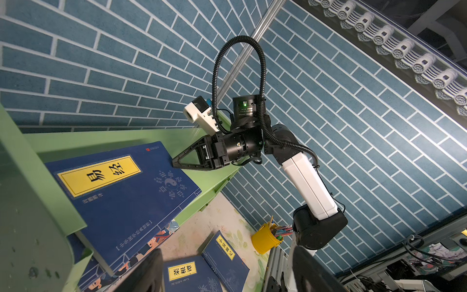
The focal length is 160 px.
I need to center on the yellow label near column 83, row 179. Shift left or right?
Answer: Left
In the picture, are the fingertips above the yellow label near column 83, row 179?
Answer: No
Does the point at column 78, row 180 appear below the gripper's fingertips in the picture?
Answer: No
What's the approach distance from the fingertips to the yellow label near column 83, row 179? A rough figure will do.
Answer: About 10cm
